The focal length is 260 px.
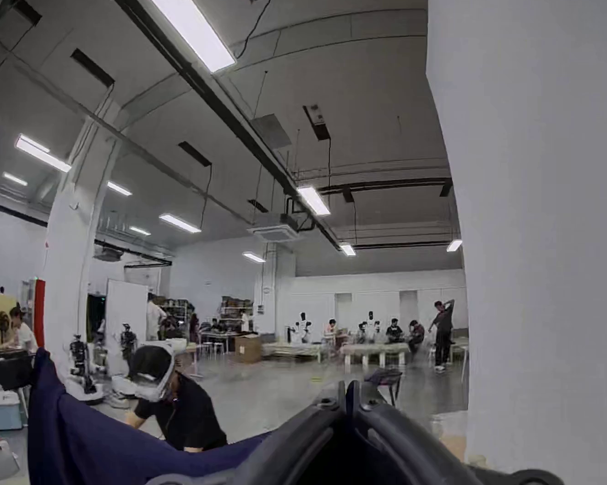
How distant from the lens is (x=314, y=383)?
4.883 meters

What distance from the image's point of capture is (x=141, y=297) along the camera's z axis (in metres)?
5.111

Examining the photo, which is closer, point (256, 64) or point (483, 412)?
point (483, 412)

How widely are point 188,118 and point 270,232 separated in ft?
10.494

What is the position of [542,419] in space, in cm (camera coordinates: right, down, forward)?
(58.0, 43.5, 34.6)

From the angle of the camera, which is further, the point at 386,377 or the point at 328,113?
the point at 328,113

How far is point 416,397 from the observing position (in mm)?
3473

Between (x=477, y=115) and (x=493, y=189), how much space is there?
1.120 ft

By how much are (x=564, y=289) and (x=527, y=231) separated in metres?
0.232

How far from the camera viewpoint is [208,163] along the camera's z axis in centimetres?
652.2

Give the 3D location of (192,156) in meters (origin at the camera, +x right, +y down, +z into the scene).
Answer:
(-2.894, -2.226, 6.200)

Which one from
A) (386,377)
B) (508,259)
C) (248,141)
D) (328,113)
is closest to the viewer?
(508,259)

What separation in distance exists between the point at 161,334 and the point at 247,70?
5.961m

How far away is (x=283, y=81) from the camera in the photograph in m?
4.223

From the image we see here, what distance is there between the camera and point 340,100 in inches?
181.19

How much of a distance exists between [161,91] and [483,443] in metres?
6.157

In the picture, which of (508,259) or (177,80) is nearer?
(508,259)

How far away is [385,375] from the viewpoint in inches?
100.73

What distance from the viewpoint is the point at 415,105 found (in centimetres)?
441.9

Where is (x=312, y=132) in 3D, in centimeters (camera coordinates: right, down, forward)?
(13.4, -243.9, 549.7)

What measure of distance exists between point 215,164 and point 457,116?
6482 millimetres

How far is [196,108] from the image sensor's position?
4684mm

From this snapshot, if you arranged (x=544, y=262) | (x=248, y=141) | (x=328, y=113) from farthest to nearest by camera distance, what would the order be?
(x=328, y=113)
(x=248, y=141)
(x=544, y=262)
